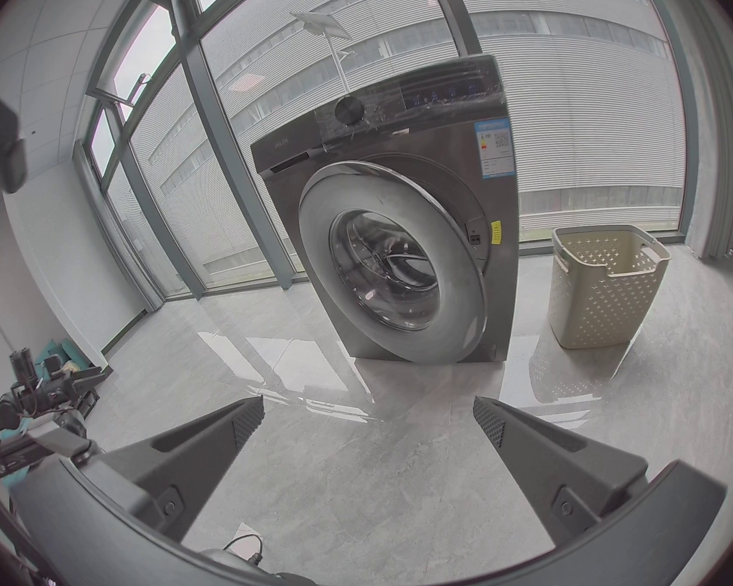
How far does point <303, 321> lie from the point of view of this shot? No need to be exact.
I'd estimate 125 cm.
Work out which of point <496, 134> and point <266, 96> is closer to the camera.
Point <496, 134> is closer to the camera.
Distance between point <303, 321> and point <440, 138> please
No need to be exact.
It's about 112 cm.
